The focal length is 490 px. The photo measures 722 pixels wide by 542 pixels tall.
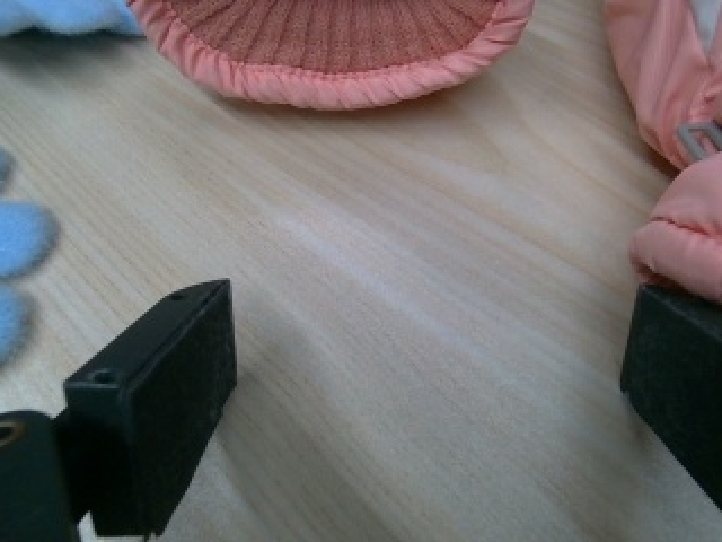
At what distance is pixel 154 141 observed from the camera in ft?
0.451

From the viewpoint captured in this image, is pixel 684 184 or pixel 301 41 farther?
pixel 301 41

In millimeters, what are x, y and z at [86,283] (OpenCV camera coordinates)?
(-64, 3, 117)

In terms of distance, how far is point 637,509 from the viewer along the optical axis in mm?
89

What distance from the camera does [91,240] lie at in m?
0.123

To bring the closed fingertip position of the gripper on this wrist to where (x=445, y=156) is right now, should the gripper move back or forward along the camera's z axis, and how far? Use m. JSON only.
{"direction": "forward", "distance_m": 0.019}

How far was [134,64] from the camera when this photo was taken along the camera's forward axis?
0.503 feet

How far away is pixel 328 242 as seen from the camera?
0.119m

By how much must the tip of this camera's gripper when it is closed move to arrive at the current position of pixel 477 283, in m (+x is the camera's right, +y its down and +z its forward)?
(0.014, -0.006, 0.000)

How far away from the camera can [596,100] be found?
0.138 meters

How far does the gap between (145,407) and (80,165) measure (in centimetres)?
9.8

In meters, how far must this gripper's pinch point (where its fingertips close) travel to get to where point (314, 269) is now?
0.026

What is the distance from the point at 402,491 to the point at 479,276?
0.050 meters

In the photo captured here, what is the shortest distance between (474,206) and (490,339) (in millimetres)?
36

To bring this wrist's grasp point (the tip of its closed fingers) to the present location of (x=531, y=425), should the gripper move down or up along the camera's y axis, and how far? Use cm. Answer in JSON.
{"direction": "down", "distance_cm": 2.2}

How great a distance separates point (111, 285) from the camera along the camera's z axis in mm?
116

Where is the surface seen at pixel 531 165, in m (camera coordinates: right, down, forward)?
(0.045, -0.028, 0.128)

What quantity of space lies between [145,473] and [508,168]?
0.107 metres

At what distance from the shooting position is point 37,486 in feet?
0.165

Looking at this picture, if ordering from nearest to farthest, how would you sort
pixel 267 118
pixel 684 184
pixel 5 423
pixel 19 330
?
pixel 5 423 → pixel 684 184 → pixel 19 330 → pixel 267 118

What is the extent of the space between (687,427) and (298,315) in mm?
76

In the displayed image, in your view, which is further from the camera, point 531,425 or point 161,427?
point 531,425

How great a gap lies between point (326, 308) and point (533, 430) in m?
0.051

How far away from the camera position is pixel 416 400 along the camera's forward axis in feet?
0.329

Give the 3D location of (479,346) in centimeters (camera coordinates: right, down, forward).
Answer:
(2.6, 1.6, 10.5)

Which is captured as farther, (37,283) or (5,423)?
(37,283)

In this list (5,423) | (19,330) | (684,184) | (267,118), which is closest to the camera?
(5,423)
